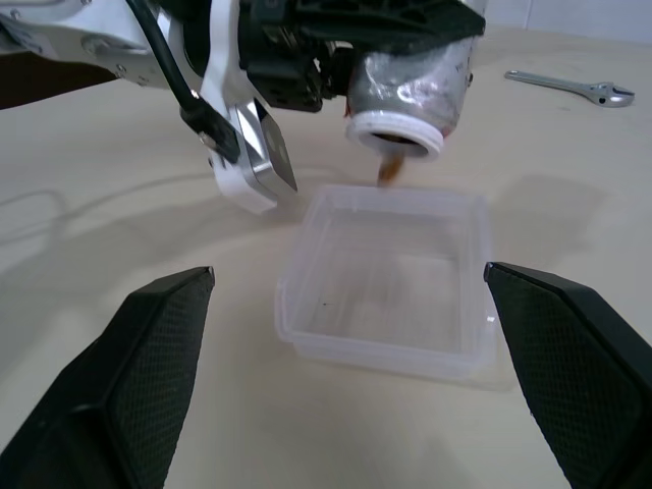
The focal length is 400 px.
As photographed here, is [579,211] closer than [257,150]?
No

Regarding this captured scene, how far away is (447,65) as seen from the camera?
0.498 ft

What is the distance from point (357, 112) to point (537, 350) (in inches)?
4.65

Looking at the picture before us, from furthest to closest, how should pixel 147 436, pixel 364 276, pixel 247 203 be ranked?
pixel 364 276
pixel 247 203
pixel 147 436

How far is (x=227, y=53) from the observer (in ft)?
0.555

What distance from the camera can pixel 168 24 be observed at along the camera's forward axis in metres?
0.182

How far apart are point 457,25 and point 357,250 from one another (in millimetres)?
156

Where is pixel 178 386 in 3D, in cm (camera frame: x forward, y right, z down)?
(7.8, -2.8, 2.9)

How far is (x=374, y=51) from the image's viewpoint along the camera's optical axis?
0.158 meters

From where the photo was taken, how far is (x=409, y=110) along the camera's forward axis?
0.503ft

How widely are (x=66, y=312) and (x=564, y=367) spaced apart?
28.0 centimetres

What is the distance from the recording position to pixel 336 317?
0.232 m

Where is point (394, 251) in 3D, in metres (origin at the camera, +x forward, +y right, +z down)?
(0.270, 0.050, 0.008)

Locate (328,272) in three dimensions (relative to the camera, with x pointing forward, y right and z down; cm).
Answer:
(26.1, 0.6, 2.1)

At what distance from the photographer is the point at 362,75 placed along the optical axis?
0.531 feet

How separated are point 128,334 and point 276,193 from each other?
135 mm

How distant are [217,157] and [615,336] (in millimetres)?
150

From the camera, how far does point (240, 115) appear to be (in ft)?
0.564

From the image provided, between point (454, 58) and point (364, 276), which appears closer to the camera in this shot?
point (454, 58)

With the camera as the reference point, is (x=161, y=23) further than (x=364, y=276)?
No

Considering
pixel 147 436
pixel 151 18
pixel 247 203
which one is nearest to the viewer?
pixel 147 436

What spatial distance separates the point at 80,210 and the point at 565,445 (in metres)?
0.379

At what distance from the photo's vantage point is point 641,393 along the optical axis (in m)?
0.056
